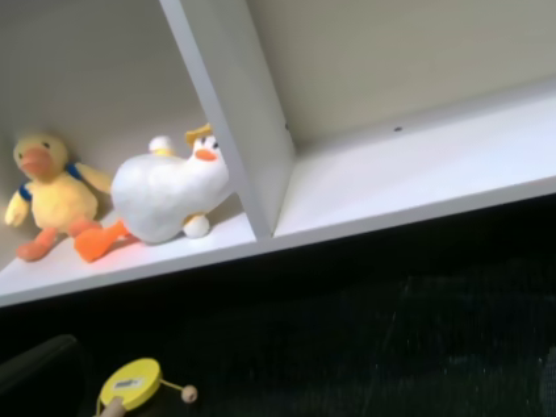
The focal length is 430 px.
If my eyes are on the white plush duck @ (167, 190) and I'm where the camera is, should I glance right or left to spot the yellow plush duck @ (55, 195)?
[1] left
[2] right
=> 1
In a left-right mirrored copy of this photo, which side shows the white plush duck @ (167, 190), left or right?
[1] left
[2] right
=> 2
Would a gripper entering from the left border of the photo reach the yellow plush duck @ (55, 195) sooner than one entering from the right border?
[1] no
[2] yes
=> 2
